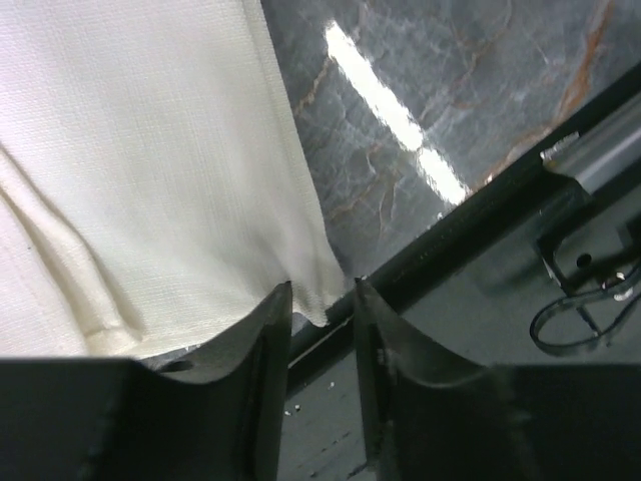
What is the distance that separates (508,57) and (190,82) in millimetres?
103

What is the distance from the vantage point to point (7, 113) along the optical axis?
116mm

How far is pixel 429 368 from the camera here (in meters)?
0.073

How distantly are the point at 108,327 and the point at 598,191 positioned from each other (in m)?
0.197

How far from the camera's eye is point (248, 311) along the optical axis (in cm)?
15.2

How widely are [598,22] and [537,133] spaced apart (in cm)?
3.8

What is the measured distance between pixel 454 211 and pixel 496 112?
0.039 metres

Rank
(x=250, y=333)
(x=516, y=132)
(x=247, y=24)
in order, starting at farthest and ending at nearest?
(x=516, y=132) > (x=247, y=24) > (x=250, y=333)

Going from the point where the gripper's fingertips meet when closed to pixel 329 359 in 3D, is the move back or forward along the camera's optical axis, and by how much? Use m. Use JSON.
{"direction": "forward", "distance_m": 0.024}

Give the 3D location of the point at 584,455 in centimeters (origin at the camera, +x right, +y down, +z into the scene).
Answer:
(2.0, 1.6, 3.0)

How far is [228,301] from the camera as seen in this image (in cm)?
15.0

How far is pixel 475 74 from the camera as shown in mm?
130

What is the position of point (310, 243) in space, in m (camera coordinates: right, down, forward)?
(-0.006, 0.000, 0.146)

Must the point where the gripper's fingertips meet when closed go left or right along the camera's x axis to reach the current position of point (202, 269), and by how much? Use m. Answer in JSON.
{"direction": "left", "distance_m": 0.043}

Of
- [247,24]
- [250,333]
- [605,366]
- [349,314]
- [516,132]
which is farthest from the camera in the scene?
[349,314]

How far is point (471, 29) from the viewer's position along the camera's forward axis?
12.4cm

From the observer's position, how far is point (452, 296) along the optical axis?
0.541 feet

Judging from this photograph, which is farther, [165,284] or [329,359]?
[329,359]

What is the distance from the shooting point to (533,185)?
160 millimetres

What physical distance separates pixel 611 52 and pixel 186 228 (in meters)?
0.157

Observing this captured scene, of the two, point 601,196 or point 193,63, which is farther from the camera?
point 601,196

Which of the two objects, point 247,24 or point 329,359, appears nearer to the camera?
point 247,24

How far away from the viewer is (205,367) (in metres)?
0.073

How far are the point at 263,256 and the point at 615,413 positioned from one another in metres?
0.123

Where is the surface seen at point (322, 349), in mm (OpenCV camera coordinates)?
(-2, 47, 173)

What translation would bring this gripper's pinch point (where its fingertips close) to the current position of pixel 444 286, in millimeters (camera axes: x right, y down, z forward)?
(50, 0, 13)

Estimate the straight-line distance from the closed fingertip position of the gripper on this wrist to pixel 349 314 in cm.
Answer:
2.4
